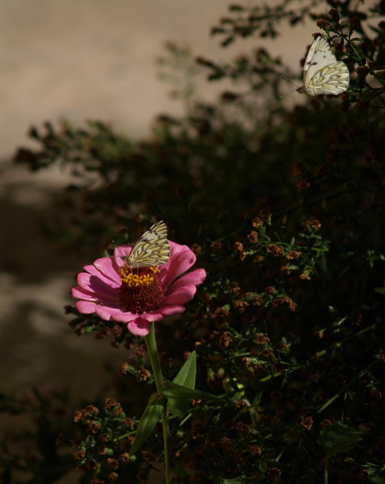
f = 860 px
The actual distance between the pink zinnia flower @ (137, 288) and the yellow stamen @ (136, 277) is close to 0.009 metres.
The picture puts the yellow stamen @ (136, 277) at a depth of 0.458 metres.
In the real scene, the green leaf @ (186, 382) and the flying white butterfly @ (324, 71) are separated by 0.184 metres, point to point.
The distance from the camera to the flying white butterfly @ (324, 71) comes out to 0.469 metres.
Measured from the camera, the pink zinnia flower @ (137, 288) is 0.451 metres away.
